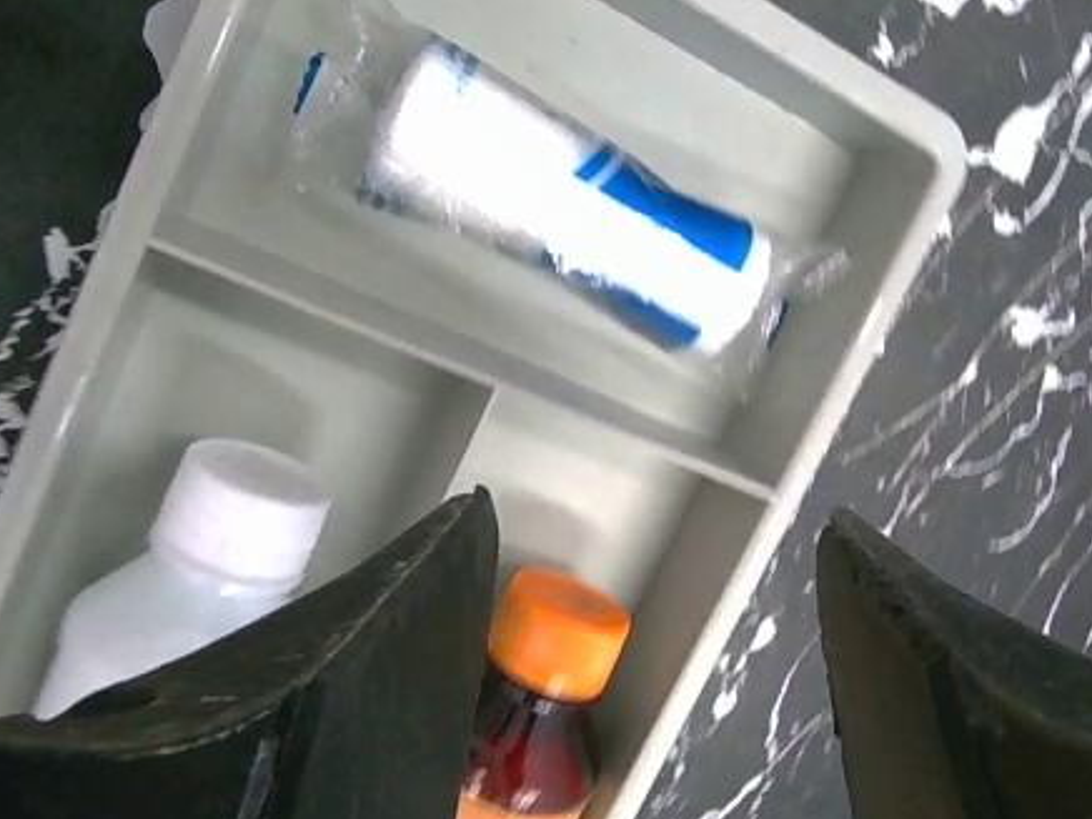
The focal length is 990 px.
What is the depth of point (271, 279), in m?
0.18
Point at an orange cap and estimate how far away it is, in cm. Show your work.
Location: (562, 632)
Opposite edges: (533, 687), (581, 582)
Size in pixels = sqrt((581 - 533)^2 + (687 - 582)^2) = 115 px
Actual size ≈ 2.6 cm
Depth = focal length * actual size / size in pixels = 990 * 2.6 / 115 = 22.4 cm
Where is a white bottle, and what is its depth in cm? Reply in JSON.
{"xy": [239, 524], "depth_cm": 17.8}
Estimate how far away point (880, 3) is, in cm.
22.7
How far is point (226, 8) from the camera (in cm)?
15.8
